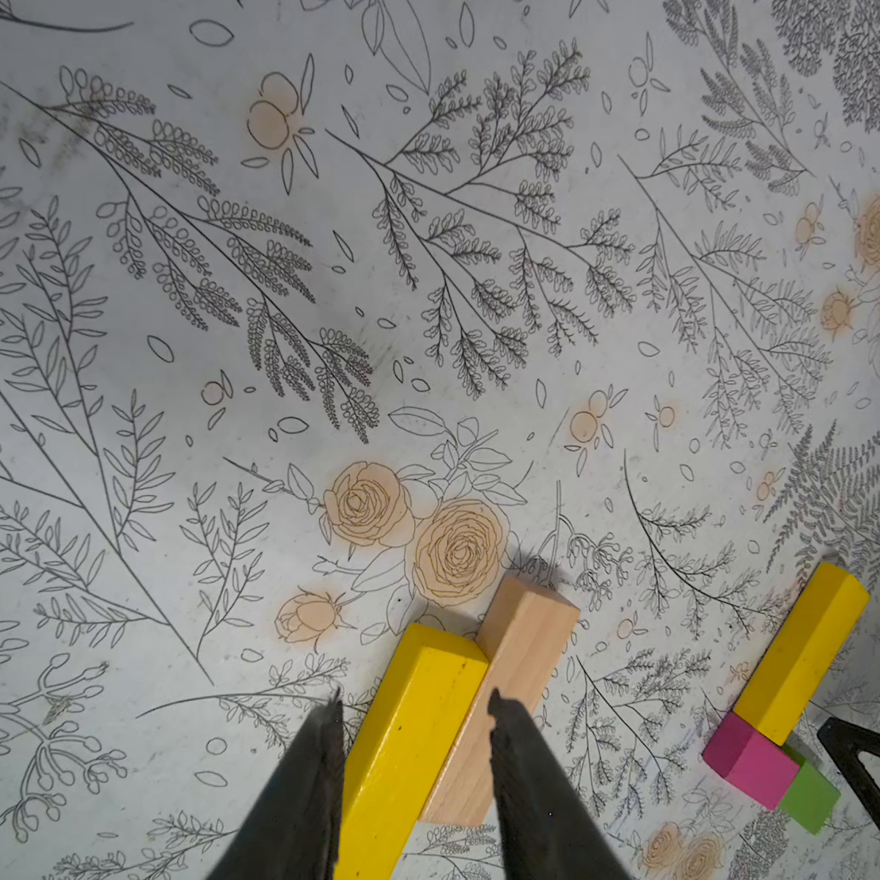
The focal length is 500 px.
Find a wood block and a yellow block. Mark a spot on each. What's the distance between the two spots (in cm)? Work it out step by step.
Wood block: pixel (523, 639), depth: about 18.1 cm
Yellow block: pixel (405, 735), depth: about 17.1 cm
Gap across the image: about 5.1 cm
Depth gap = 18.1 - 17.1 = 1.0 cm
Distance = sqrt(gap across the image^2 + depth gap^2) = sqrt(5.1^2 + 1.0^2) = 5.2 cm
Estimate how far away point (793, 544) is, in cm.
25.6
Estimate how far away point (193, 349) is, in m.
0.134
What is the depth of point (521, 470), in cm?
18.2
